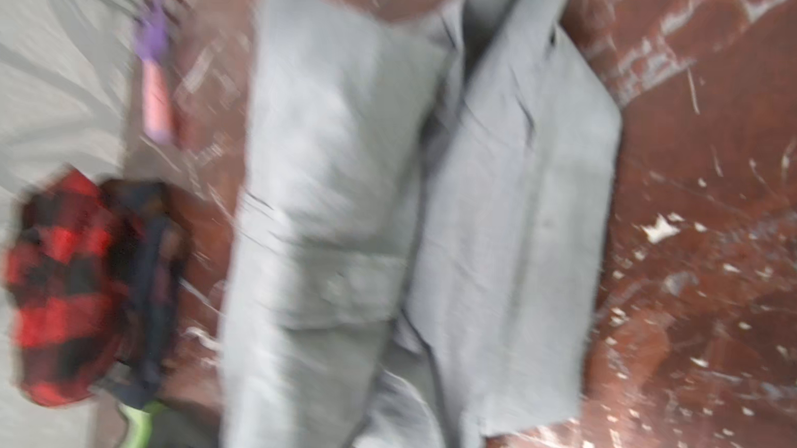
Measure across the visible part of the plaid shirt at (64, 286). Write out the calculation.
Actual span ≈ 22.4 cm
Opposite edges: (63, 175), (67, 403)
Apparent span = √((67 − 63)² + (403 − 175)²) = 228 px
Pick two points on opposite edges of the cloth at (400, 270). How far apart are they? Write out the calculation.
Actual span ≈ 15.8 cm
Opposite edges: (233, 251), (593, 294)
Apparent span = √((593 − 233)² + (294 − 251)²) = 363 px
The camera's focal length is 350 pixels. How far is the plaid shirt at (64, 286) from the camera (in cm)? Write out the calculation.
Depth = focal length × actual span / apparent span = 350 × 22.4 / 228 = 34.4 cm
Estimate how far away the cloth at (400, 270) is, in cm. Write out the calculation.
Depth = focal length × actual span / apparent span = 350 × 15.8 / 363 = 15.2 cm
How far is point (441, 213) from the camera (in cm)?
19.3
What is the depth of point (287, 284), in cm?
13.0
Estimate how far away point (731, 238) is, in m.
0.144
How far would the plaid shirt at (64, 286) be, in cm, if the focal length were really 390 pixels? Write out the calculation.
Depth = focal length × actual span / apparent span = 390 × 22.4 / 228 = 38.3 cm
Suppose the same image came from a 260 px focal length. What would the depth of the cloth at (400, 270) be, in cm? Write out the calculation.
Depth = focal length × actual span / apparent span = 260 × 15.8 / 363 = 11.3 cm
